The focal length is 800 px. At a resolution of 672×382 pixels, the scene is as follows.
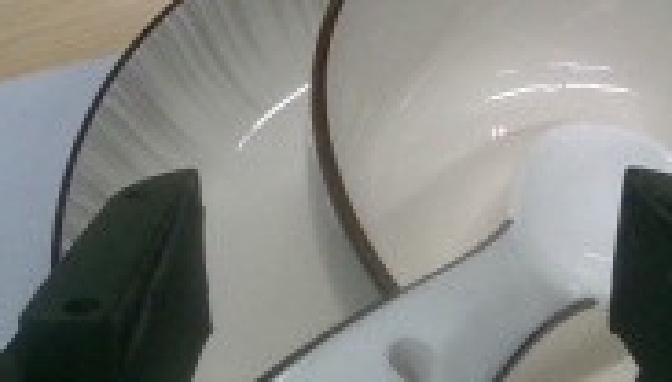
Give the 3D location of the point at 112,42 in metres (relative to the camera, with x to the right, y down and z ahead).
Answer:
(-0.067, -0.045, 0.238)

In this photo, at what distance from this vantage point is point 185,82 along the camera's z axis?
17.6cm

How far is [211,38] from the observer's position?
18.0 centimetres

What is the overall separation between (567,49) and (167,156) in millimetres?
87

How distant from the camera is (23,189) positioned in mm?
182

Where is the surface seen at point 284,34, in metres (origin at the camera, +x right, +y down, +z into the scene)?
(-0.012, -0.038, 0.192)

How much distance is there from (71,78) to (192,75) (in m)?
0.041

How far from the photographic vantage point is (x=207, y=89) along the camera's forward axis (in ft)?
0.589

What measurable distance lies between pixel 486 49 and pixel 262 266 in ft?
0.216

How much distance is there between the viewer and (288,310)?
0.557 feet

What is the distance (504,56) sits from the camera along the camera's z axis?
0.161 meters

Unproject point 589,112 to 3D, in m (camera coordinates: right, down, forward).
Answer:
(0.055, -0.017, 0.171)

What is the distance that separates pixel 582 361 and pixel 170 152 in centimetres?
10.0

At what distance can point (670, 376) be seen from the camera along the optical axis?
0.083 meters

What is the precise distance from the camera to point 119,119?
162mm

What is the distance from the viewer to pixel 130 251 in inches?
3.11

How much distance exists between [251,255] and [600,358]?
79 millimetres
